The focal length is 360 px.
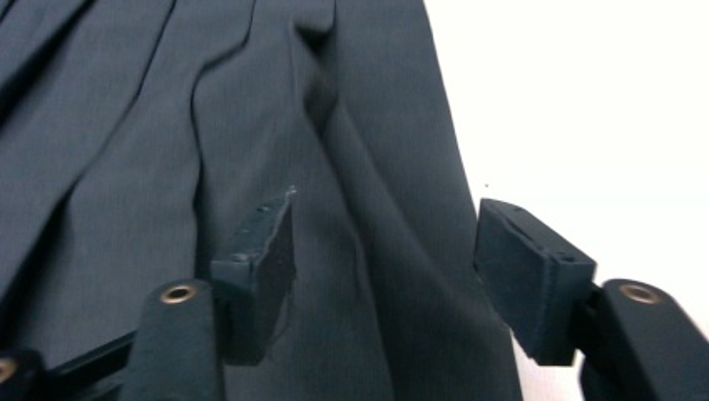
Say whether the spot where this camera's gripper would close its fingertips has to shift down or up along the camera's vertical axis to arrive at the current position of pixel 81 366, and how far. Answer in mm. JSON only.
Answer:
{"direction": "down", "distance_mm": 21}

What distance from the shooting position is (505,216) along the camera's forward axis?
8.7 centimetres

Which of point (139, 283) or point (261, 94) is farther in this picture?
point (261, 94)

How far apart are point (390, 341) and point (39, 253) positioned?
0.180 metres

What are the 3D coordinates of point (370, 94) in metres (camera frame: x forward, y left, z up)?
(0.206, -0.010, 0.061)

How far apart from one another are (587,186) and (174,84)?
0.232 meters

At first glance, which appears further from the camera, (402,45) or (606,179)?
(402,45)

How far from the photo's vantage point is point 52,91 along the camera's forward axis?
22.5 centimetres

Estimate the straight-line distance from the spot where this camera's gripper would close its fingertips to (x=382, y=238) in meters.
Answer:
0.057

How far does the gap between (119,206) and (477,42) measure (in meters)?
0.214

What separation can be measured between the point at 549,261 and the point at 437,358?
0.087 meters

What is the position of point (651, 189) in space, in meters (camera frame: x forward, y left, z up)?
(0.167, -0.139, 0.006)

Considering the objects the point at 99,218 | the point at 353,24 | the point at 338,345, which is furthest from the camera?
the point at 353,24

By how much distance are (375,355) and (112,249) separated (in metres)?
0.135

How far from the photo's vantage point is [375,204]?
0.175 meters

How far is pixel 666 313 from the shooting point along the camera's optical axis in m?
0.060

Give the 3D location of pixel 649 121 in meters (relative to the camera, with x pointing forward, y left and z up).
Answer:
(0.180, -0.149, 0.040)

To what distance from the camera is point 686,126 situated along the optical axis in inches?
6.99

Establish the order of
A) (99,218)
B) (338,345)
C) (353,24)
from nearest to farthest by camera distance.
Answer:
(338,345)
(99,218)
(353,24)

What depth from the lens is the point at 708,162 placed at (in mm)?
170

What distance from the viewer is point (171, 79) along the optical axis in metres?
0.219

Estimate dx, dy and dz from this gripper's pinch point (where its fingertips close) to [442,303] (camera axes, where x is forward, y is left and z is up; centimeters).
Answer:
(3.7, -2.8, -3.4)

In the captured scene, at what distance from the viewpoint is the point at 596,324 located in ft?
0.214

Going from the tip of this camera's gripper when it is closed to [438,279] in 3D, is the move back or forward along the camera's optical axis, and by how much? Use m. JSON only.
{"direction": "forward", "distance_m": 0.046}

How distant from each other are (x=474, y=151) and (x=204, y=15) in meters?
0.197

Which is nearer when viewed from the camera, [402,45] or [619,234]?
[619,234]

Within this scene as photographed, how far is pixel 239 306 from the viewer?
7.1 centimetres
